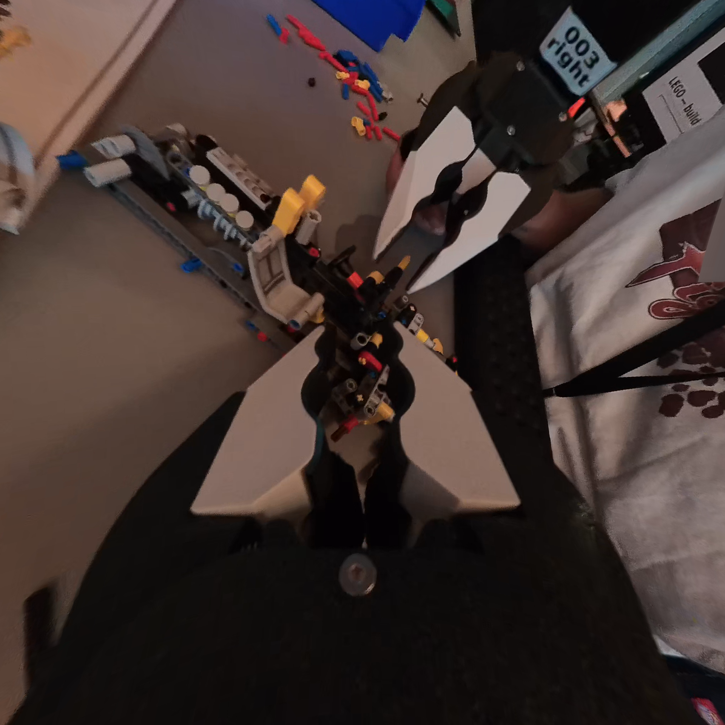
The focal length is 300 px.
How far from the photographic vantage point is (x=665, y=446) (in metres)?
0.208

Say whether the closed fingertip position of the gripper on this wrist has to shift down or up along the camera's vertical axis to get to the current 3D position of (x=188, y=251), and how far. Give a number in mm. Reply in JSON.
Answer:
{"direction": "up", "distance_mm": 41}

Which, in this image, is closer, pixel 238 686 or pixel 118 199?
pixel 238 686

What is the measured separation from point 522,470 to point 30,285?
0.182 meters

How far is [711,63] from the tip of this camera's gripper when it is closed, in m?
0.827

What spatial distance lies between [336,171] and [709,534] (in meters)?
0.351

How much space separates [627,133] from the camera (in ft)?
9.300

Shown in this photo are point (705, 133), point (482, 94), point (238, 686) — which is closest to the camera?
point (238, 686)

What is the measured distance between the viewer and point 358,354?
0.552ft

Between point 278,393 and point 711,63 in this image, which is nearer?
point 278,393

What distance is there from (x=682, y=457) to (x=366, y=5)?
51.9 cm

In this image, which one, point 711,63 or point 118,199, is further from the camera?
point 711,63

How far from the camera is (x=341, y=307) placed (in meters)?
0.166

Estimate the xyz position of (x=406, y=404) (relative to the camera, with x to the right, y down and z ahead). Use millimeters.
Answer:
(14, 13, 94)

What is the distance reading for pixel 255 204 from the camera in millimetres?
148

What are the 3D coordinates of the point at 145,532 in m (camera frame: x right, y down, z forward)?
(-0.042, 0.033, 0.059)

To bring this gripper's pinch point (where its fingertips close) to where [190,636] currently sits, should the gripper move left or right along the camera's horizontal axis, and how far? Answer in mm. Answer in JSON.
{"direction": "left", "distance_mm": 24}

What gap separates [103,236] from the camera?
5.43 inches

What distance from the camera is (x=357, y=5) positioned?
1.098ft

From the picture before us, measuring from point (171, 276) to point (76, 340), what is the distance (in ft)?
0.158

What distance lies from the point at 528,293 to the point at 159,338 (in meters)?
0.339

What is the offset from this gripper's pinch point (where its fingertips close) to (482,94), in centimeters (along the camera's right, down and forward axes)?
(7.0, -14.3, 2.6)

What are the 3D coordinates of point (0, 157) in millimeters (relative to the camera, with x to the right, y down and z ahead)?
(-134, -76, 113)

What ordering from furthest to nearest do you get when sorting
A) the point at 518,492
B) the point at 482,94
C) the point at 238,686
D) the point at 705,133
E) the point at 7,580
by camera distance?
the point at 705,133 → the point at 482,94 → the point at 7,580 → the point at 518,492 → the point at 238,686

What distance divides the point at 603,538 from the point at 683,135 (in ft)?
1.376

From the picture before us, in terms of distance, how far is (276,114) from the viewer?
0.233 meters

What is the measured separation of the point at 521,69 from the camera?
18.7 centimetres
